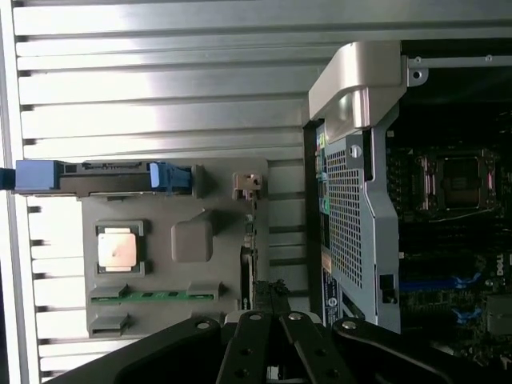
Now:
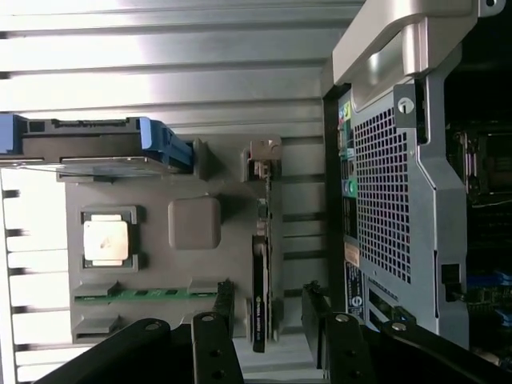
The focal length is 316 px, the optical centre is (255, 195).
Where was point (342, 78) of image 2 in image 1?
[316, 115]
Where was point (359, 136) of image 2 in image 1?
[330, 164]
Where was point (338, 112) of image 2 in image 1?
[315, 139]
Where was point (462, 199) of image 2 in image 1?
[395, 225]
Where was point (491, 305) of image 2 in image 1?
[449, 305]
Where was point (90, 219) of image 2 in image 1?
[103, 232]
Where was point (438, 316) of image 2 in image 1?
[377, 314]
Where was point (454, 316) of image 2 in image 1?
[390, 314]
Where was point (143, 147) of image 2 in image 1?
[152, 185]
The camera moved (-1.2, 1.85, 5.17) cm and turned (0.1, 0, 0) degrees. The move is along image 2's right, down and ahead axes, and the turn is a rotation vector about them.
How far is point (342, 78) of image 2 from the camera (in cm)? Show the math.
Same point in image 1: (316, 115)
Lens distortion: small
Corrected for the turn = (316, 115) rotated by (-0.1, 0, 0) degrees = (316, 116)
Disparity in y = 116 - 78 = 38 px
Pixels from centre = 116 - 195 = -79 px
Depth = (focal length * move down - pixels from centre * move ahead) / disparity = (316 * 1.85 - (-79) * 5.17) / 38 = (584.6 - (-408.43)) / 38 = 993.03 / 38 = 26.1 cm
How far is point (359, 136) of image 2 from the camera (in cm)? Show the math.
Same point in image 1: (330, 164)
Lens distortion: small
Corrected for the turn = (330, 164) rotated by (-0.1, 0, 0) degrees = (330, 165)
Disparity in x = 330 - 359 = -29 px
Pixels from centre = 330 - 255 = 75 px
Depth = (focal length * move right - pixels from centre * move ahead) / disparity = (316 * (-1.2) - 75 * 5.17) / (-29) = (-379.2 - 387.75) / (-29) = -766.95 / (-29) = 26.4 cm
